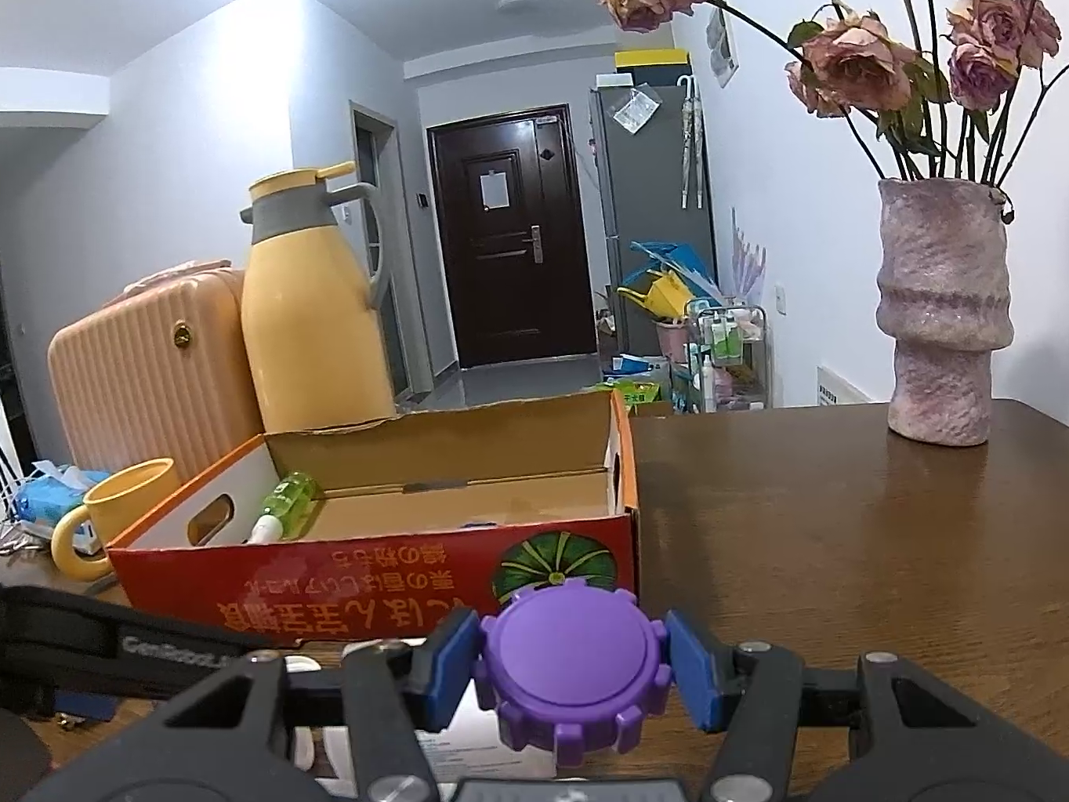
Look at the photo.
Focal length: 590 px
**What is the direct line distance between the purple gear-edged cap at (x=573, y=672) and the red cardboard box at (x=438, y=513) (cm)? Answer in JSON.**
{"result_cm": 34.1}

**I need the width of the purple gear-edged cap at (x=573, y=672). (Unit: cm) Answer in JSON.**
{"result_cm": 4.4}

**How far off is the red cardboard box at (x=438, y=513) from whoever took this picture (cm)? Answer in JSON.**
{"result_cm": 45.0}

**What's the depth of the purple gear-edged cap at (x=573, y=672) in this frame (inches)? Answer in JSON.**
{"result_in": 4.9}

